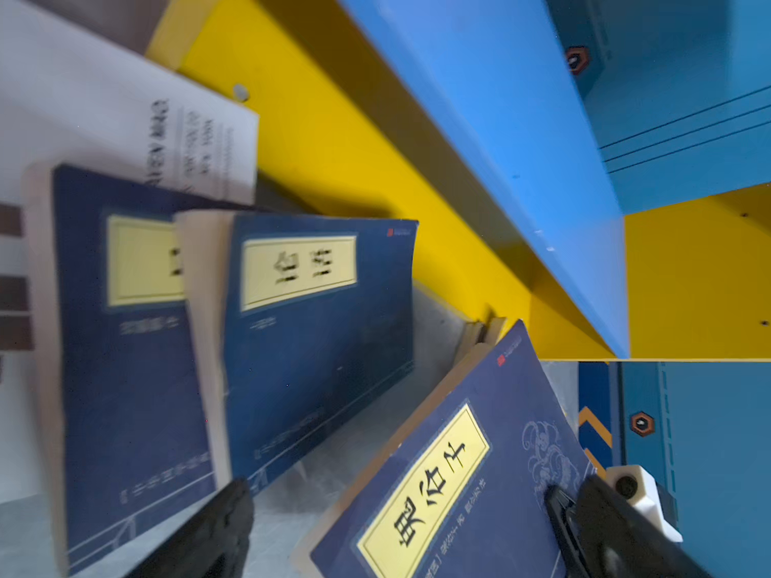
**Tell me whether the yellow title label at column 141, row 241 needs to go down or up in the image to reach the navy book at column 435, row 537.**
down

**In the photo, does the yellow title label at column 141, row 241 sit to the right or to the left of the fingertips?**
left

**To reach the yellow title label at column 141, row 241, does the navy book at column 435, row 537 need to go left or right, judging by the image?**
left

